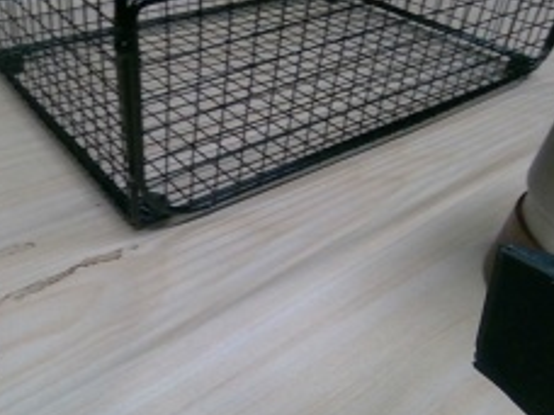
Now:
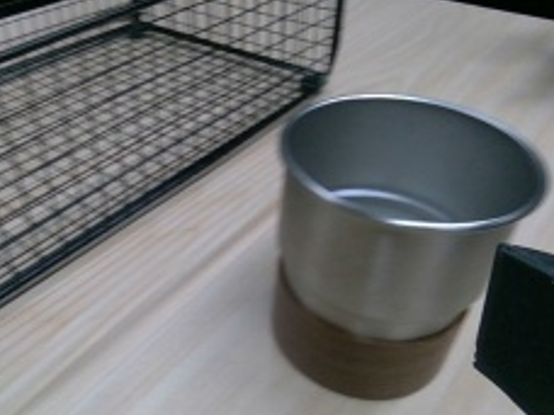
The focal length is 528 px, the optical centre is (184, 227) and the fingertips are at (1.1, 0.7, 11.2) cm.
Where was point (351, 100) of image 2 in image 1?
out of view
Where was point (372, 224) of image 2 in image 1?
out of view
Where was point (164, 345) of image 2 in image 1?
[377, 271]
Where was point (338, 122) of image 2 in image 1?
out of view
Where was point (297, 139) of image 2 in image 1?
out of view
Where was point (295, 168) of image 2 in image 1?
out of view
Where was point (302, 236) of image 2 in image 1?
out of view
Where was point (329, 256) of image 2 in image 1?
out of view
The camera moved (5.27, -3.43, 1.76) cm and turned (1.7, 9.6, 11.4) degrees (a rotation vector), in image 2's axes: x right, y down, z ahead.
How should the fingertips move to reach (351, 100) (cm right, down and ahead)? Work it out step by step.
Same point in image 1: out of view, so can't triangulate
Estimated depth ≈ 19.0 cm
Right of the camera = (x - centre x) × depth / focal length = (351 - 184) × 19.0 / 528 = 6.0 cm
Down from the camera = (y - centre y) × depth / focal length = (100 - 227) × 19.0 / 528 = -4.6 cm
From the fingertips = (right, down, depth) - fingertips = (6.0, -4.6, 19.0) - (1.1, 0.7, 11.2) = (4.9, -5.3, 7.8) cm
Between the fingers? no
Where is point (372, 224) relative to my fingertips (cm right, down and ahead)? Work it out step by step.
Same point in image 1: out of view, so can't triangulate
Estimated depth ≈ 13.6 cm
Right of the camera = (x - centre x) × depth / focal length = (372 - 184) × 13.6 / 528 = 4.8 cm
Down from the camera = (y - centre y) × depth / focal length = (224 - 227) × 13.6 / 528 = -0.1 cm
From the fingertips = (right, down, depth) - fingertips = (4.8, -0.1, 13.6) - (1.1, 0.7, 11.2) = (3.7, -0.8, 2.4) cm
Between the fingers? no
